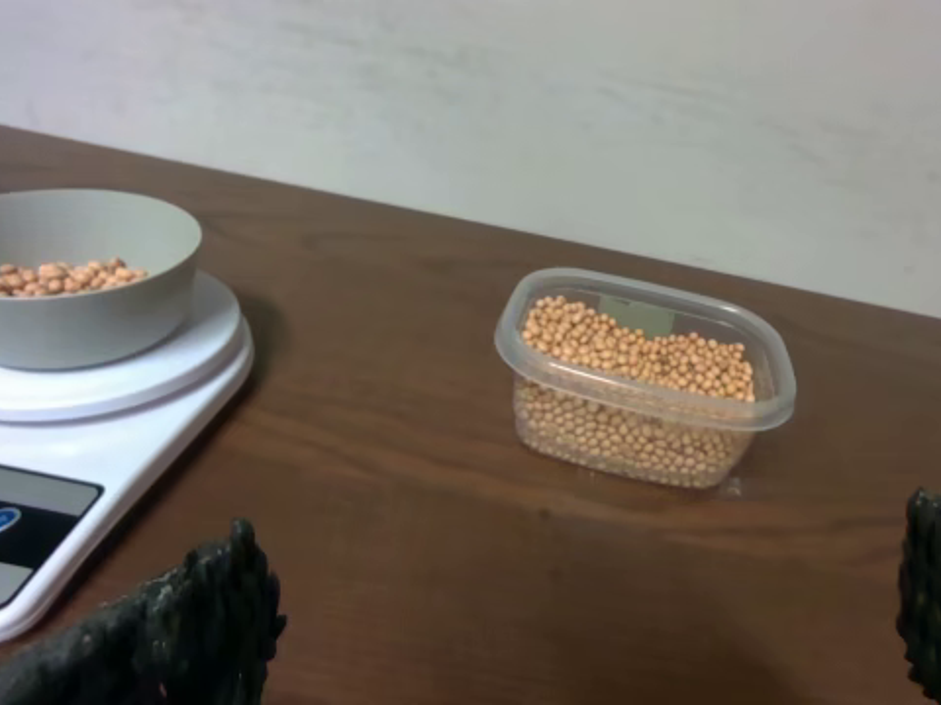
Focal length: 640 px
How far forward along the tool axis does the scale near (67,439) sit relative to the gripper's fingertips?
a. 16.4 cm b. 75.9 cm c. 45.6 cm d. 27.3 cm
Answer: a. 16.4 cm
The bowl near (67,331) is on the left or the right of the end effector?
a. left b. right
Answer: a. left
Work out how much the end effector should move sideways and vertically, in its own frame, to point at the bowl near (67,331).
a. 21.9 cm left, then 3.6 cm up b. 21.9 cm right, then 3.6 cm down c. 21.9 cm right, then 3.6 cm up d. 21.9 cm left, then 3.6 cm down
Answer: d. 21.9 cm left, then 3.6 cm down
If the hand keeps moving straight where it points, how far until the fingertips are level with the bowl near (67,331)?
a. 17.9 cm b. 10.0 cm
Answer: a. 17.9 cm
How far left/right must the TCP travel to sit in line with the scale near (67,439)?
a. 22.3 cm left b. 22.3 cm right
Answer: a. 22.3 cm left
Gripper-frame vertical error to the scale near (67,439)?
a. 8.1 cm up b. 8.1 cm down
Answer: b. 8.1 cm down
